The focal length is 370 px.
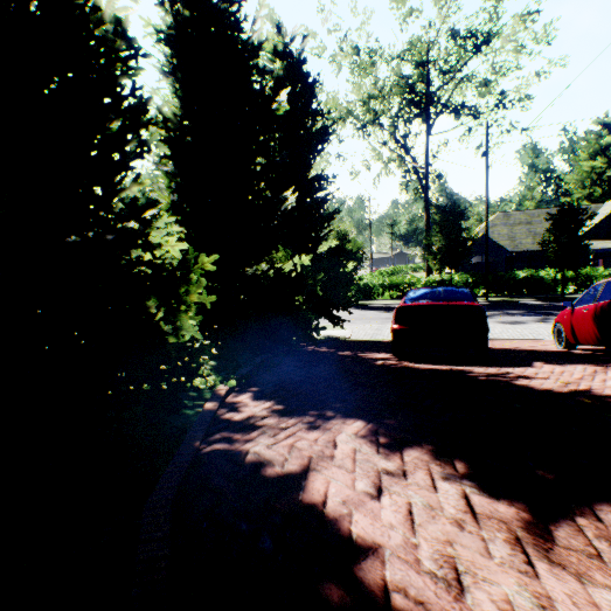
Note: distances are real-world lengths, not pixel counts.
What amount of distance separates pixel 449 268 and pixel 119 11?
25287 mm

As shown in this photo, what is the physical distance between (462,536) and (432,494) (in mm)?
419

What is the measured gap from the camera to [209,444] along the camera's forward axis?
3694 mm

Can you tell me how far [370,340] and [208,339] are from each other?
7969 millimetres

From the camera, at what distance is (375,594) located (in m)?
1.86

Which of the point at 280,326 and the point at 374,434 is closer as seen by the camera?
the point at 374,434

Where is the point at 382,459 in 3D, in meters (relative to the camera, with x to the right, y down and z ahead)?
(0.65, 1.31, 3.12)

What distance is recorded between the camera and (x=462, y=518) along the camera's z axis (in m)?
2.35

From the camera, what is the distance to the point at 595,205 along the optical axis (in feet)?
125

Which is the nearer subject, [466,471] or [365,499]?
[365,499]

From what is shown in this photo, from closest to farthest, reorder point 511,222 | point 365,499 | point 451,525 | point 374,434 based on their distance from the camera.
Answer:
point 451,525, point 365,499, point 374,434, point 511,222

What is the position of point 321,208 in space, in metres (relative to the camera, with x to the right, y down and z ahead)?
(0.67, -3.91, 15.27)

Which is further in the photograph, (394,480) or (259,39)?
(259,39)

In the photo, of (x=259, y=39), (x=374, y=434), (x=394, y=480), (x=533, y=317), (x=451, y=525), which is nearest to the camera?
(x=451, y=525)

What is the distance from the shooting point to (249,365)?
7471 mm

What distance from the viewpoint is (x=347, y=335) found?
658 inches

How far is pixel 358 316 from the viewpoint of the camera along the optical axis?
23.0 metres

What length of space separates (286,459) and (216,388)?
3131mm

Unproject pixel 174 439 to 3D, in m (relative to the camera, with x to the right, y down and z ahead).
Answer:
(-1.34, 1.38, 3.83)

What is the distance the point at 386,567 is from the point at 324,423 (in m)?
2.04

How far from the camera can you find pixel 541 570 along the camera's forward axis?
1.91m

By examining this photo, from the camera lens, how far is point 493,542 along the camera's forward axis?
2127 millimetres

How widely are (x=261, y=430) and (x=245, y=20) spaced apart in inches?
390
